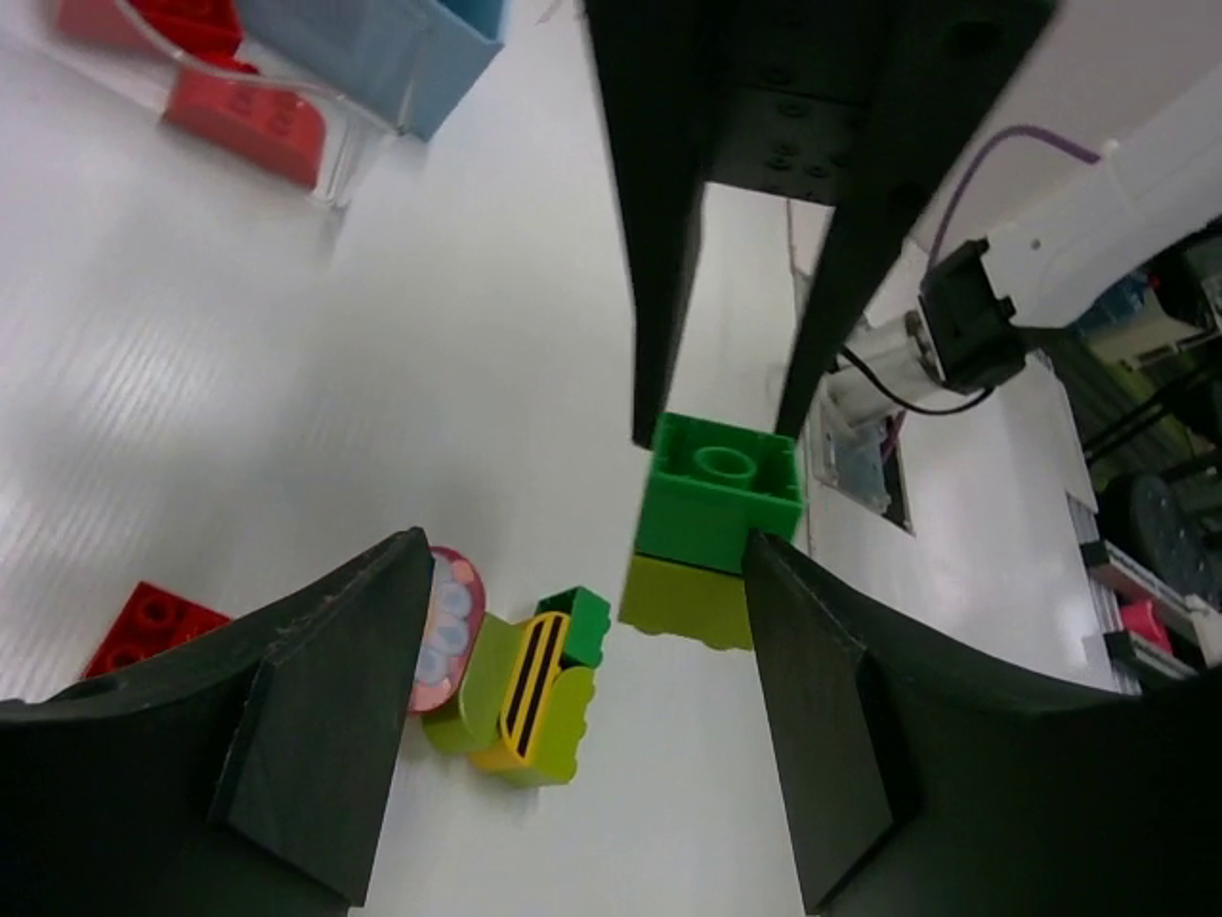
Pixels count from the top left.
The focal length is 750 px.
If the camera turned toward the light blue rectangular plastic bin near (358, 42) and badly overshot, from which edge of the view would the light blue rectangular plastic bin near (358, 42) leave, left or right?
right
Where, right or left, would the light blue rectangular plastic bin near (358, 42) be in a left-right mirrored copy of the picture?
right
